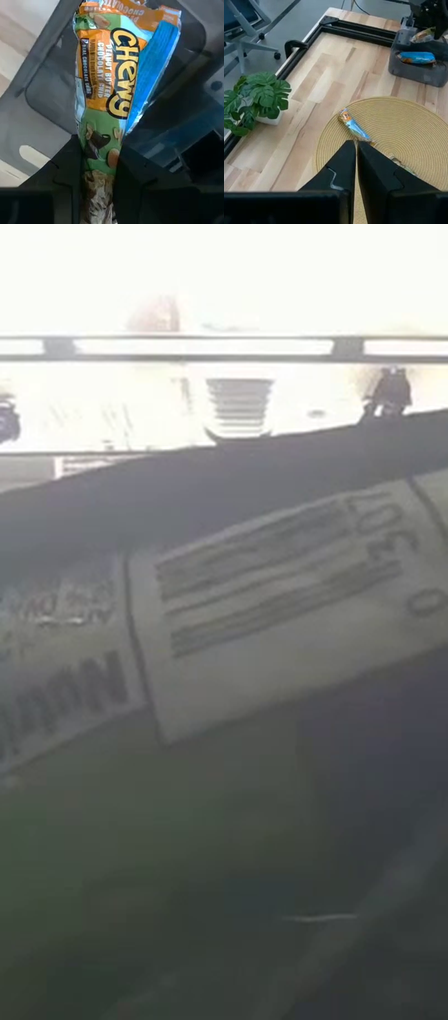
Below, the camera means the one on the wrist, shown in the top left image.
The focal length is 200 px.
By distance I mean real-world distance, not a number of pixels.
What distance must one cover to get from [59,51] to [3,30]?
6.0 centimetres

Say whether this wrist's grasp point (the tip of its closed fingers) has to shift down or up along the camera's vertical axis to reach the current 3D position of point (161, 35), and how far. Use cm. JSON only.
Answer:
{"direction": "up", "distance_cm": 7.9}

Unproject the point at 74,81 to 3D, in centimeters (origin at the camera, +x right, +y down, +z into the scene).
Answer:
(-4.0, -3.3, 21.3)

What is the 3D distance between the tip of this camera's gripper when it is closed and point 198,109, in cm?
10.7

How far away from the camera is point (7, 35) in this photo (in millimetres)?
189

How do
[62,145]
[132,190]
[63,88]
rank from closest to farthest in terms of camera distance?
1. [132,190]
2. [63,88]
3. [62,145]

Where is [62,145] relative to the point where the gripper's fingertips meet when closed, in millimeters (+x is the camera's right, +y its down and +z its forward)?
(-55, 25, 141)

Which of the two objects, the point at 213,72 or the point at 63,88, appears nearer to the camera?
the point at 213,72

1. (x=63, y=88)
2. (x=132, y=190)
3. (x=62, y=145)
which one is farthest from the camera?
(x=62, y=145)

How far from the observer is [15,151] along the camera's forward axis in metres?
0.255

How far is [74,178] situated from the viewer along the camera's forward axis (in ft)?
0.204

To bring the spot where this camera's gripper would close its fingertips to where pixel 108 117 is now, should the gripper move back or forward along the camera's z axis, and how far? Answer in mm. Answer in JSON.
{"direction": "back", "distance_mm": 32}

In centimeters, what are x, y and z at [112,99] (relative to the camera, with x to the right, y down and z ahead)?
(0.0, -0.5, 7.6)

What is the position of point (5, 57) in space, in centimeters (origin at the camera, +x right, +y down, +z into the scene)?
(-11.3, -5.8, 19.9)

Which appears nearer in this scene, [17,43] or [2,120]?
[17,43]

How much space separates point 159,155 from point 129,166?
166mm

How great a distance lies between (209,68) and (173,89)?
0.122ft

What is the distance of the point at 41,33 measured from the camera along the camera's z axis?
191 mm

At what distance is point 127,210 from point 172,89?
0.553 feet

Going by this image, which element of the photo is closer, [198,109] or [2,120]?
[198,109]

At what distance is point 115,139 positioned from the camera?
3.11 inches

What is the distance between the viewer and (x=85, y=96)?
7.8cm

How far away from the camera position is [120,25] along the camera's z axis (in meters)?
0.077

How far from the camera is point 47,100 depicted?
22.2 centimetres

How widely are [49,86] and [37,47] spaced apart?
4.3cm

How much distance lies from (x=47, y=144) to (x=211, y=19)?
0.216m

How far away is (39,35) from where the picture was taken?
191 millimetres
